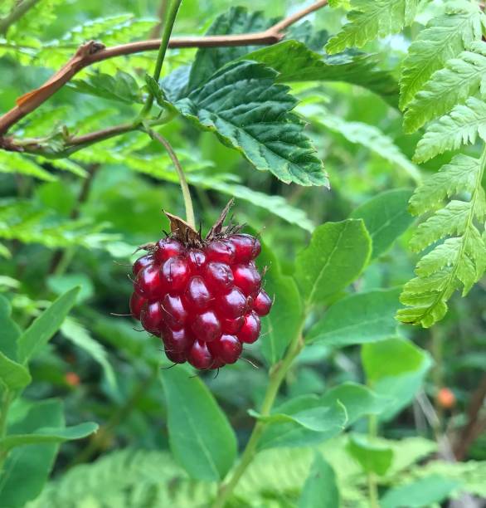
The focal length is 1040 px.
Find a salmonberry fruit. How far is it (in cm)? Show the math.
Location: (201, 293)
Edge pixels: (182, 220), (211, 368)
Apparent size = √((211 - 182)² + (368 - 220)²) = 151 px
Actual size ≈ 2.3 cm
Depth = focal length × actual size / apparent size = 1040 × 2.3 / 151 = 15.8 cm
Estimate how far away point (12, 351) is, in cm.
17.3
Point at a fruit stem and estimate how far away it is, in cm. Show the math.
Location: (179, 174)
Edge pixels: (145, 125), (195, 228)
Apparent size = √((195 - 145)² + (228 - 125)²) = 114 px
Actual size ≈ 1.8 cm
Depth = focal length × actual size / apparent size = 1040 × 1.8 / 114 = 16.4 cm
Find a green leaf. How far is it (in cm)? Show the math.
Location: (255, 121)
Edge pixels: (207, 81), (327, 183)
Apparent size = √((327 - 207)² + (183 - 81)²) = 157 px
Actual size ≈ 2.3 cm
Depth = focal length × actual size / apparent size = 1040 × 2.3 / 157 = 15.2 cm
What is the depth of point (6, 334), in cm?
17.3
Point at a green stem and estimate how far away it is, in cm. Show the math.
Location: (260, 425)
Edge pixels: (221, 506), (300, 329)
Apparent size = √((300 - 221)² + (506 - 329)²) = 194 px
Actual size ≈ 3.5 cm
Depth = focal length × actual size / apparent size = 1040 × 3.5 / 194 = 18.8 cm
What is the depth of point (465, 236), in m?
0.144
